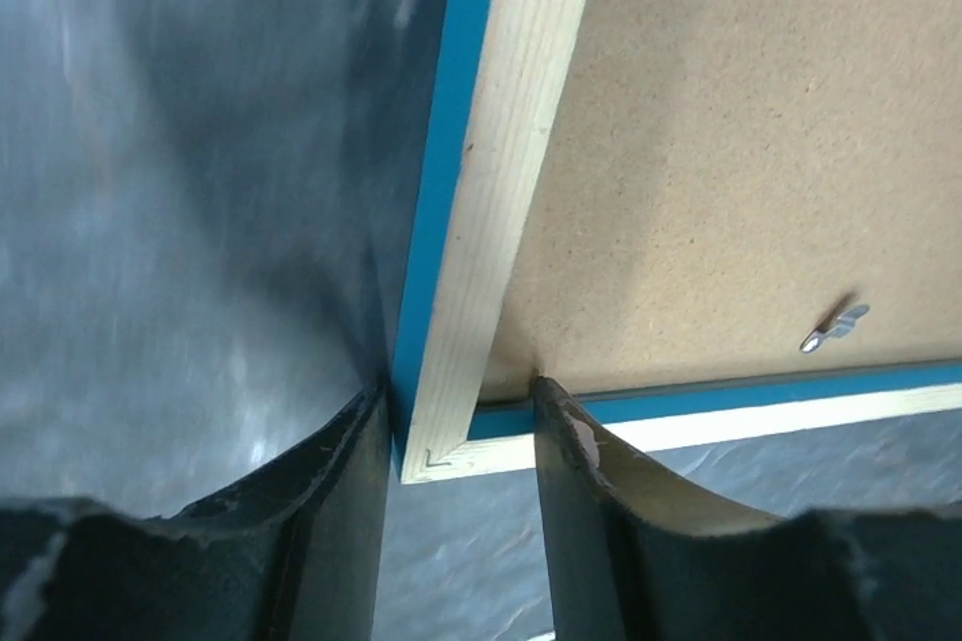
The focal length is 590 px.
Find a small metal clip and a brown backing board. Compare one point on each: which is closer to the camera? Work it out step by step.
Small metal clip: at (838, 323), depth ≈ 18.8 cm
Brown backing board: at (789, 160), depth ≈ 13.9 cm
Comparison: 13.9 < 18.8
Closer to the camera: brown backing board
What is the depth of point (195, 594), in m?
0.047
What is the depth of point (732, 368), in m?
0.189
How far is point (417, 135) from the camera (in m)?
0.110
